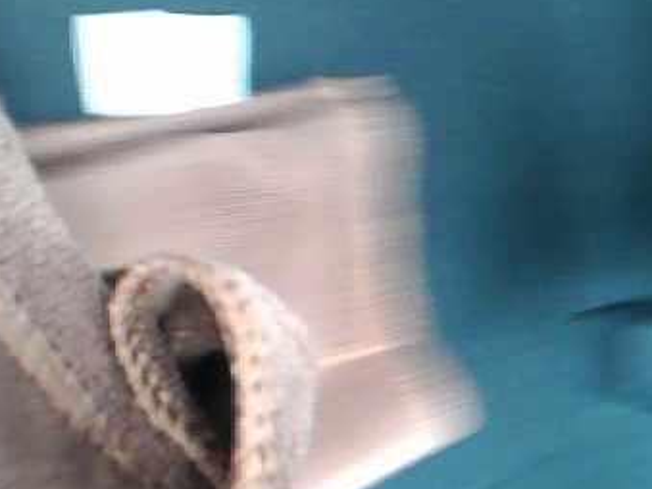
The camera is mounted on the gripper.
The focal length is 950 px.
Give your best guess for how wide the tag located at (x=164, y=60) is. 2.6 cm
Find the distance between the tag located at (x=164, y=60) and the camera. 24.7 cm
